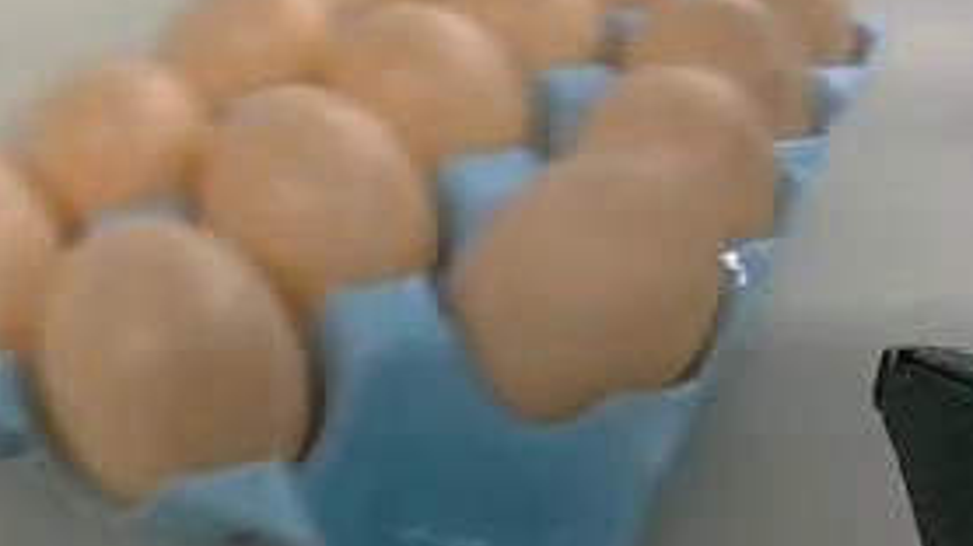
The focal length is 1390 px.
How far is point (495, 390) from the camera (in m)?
0.203
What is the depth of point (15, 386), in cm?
20.5
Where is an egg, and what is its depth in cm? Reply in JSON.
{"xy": [173, 365], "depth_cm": 19.0}
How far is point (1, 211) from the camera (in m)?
0.215
